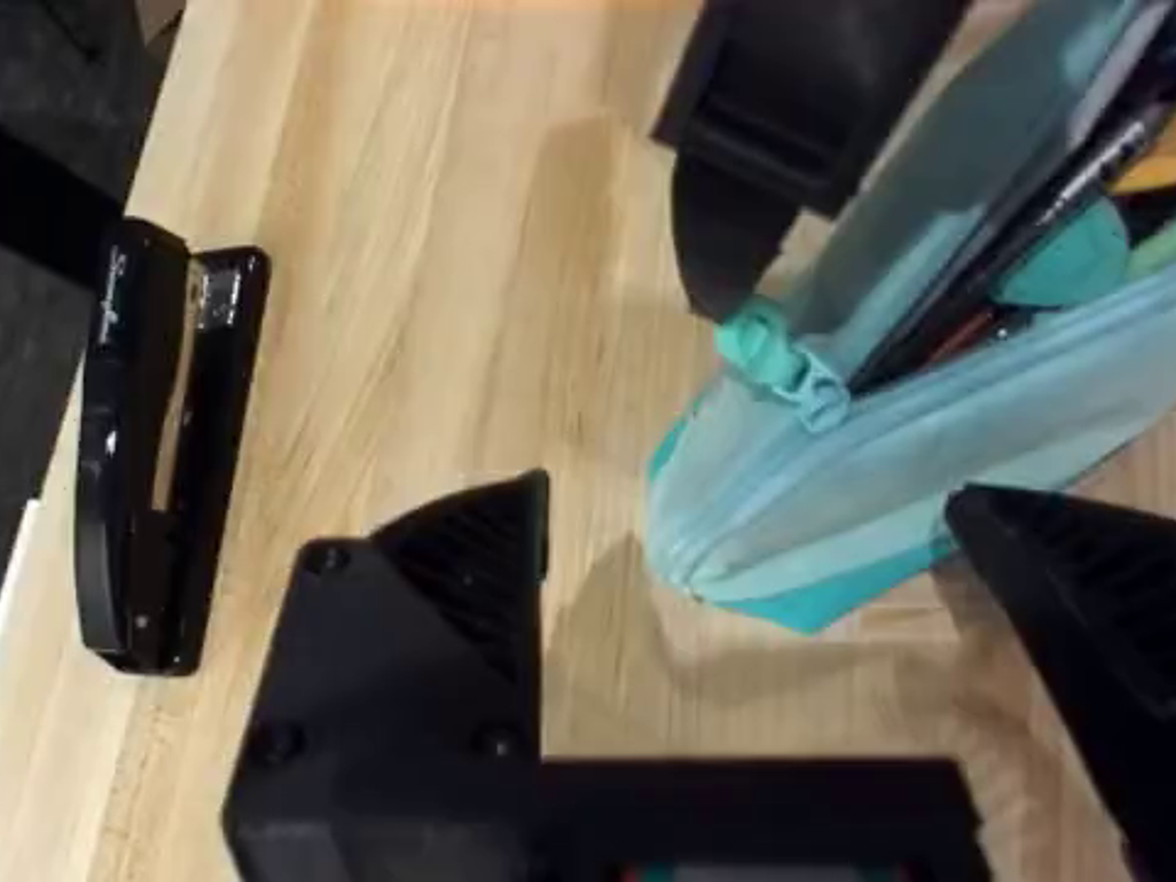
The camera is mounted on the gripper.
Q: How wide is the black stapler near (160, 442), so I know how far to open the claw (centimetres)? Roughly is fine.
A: around 6 centimetres
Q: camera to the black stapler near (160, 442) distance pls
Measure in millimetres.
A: around 353 millimetres
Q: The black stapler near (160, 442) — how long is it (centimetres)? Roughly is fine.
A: around 17 centimetres
